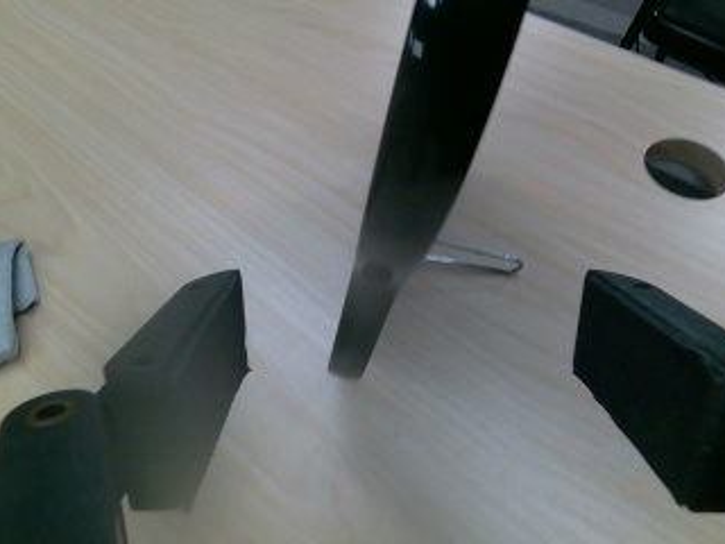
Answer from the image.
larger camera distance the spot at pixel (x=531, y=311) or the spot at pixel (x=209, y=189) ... the spot at pixel (x=209, y=189)
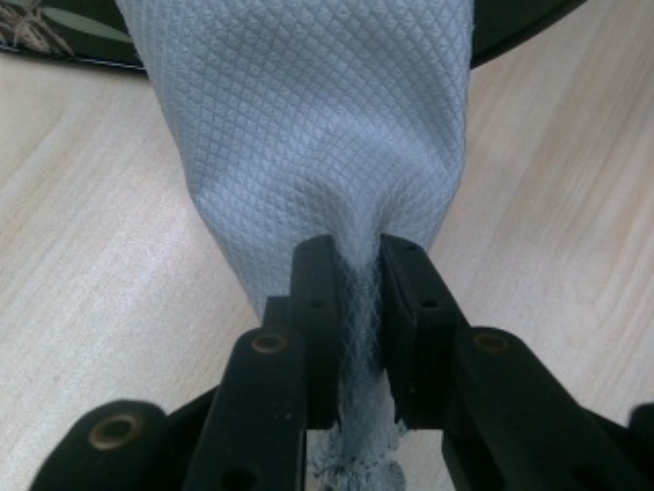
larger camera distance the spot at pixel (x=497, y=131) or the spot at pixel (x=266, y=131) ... the spot at pixel (x=497, y=131)
